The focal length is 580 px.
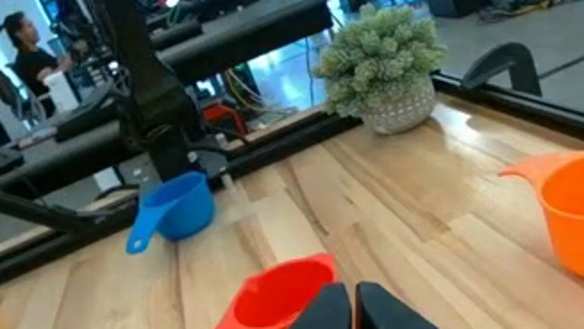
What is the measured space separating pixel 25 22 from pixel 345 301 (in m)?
4.92

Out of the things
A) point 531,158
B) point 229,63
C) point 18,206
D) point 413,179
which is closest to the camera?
point 531,158

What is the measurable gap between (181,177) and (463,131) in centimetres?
32.9

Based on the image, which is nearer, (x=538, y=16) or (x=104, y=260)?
(x=104, y=260)

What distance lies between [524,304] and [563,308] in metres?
0.02

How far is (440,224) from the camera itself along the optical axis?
1.568 feet

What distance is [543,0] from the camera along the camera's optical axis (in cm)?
451.0

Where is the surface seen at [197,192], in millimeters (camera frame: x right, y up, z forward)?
(-105, -32, 645)

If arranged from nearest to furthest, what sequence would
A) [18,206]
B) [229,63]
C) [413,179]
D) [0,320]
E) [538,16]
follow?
[413,179]
[0,320]
[18,206]
[229,63]
[538,16]

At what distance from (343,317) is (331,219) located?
47.3cm

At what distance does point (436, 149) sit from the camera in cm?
61.5

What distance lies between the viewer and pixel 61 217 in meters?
0.73

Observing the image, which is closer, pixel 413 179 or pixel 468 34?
pixel 413 179

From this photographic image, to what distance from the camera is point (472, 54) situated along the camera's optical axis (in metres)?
4.01

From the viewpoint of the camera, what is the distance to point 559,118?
1.806 ft

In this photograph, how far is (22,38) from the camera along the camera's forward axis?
4.40 metres

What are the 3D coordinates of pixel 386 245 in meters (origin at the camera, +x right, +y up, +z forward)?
(0.079, -0.068, 0.478)

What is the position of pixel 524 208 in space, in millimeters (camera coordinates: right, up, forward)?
(184, -35, 454)

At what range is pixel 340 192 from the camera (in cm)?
60.7

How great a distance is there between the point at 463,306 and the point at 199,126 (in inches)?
20.26

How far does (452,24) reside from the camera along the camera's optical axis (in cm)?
500.7

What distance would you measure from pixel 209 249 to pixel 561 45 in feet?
11.45

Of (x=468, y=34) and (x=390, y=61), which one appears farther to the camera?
(x=468, y=34)
